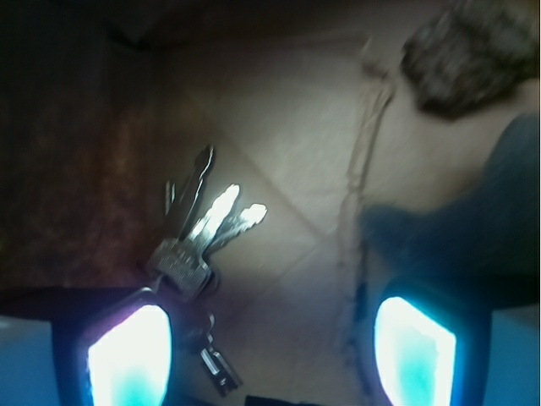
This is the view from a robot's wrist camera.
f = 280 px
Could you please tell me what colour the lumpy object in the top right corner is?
The lumpy object in the top right corner is greyish-brown.
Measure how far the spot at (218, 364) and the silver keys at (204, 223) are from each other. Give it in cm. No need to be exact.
Roughly 6 cm.
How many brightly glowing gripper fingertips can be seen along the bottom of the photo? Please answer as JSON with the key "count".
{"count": 2}
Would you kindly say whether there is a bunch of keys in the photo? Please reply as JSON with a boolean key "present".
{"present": true}
